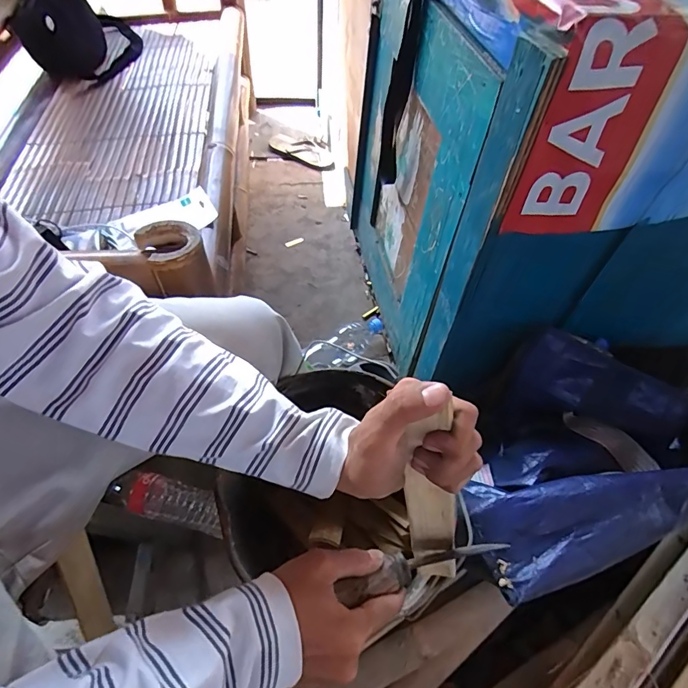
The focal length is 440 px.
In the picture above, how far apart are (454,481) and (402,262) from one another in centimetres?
69.7

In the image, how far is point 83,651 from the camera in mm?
284

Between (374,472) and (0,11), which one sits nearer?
(374,472)

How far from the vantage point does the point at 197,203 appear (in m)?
0.844

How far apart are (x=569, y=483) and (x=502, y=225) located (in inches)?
12.73

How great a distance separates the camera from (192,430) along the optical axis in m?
0.320

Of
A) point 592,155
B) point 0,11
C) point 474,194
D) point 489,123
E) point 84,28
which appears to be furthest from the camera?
point 84,28

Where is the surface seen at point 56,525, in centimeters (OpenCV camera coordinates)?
(-24.9, 15.7, 37.6)

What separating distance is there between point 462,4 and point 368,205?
56.5 cm

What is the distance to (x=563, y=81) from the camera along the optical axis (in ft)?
1.306

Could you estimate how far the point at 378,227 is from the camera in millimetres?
1091

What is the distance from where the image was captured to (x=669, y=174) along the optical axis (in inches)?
18.92

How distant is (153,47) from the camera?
1320mm

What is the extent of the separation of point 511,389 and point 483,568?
30.3cm

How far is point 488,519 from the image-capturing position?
54.2 cm

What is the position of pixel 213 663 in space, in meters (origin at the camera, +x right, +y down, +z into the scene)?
(-0.085, 0.207, 0.282)

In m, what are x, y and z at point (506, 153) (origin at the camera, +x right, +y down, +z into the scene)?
(0.180, -0.210, 0.480)

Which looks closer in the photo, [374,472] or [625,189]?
[374,472]

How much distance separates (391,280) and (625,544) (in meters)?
0.672

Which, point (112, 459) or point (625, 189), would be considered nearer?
point (112, 459)

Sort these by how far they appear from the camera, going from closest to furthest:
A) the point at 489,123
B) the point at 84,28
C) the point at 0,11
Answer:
the point at 489,123
the point at 0,11
the point at 84,28

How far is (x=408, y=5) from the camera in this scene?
2.388ft

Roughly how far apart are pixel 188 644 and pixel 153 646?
0.022m
